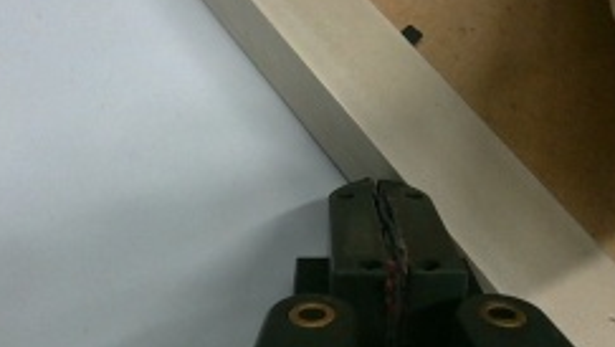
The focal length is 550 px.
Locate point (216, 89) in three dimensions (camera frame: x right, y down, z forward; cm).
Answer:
(-2.1, -1.9, 12.8)

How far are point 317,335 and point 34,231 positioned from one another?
0.246 ft

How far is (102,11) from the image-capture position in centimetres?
14.3

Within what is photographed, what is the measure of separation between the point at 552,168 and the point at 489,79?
0.105 feet

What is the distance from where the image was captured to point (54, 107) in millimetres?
127

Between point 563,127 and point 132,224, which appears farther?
point 563,127

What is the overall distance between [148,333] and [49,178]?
4.1 cm

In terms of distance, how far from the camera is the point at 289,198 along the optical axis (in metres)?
0.114

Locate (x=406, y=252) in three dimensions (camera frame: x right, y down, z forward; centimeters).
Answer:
(1.5, 1.2, 8.0)

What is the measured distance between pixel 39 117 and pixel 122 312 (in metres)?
0.049

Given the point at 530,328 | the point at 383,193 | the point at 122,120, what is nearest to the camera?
the point at 530,328

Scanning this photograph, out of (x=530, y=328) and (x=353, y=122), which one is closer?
(x=530, y=328)

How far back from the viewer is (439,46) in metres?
0.163

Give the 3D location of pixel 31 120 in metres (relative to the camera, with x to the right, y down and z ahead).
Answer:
(-0.061, -0.012, 0.125)

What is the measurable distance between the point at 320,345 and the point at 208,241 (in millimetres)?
57

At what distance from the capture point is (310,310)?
0.072m

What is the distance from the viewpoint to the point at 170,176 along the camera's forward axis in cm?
12.3

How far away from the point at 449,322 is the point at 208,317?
52 millimetres

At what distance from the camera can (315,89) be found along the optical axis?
0.119m

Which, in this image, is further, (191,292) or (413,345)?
(191,292)

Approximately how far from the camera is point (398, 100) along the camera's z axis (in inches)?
4.95

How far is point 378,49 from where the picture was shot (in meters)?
0.137

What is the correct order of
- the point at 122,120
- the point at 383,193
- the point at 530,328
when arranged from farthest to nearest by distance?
the point at 122,120 → the point at 383,193 → the point at 530,328
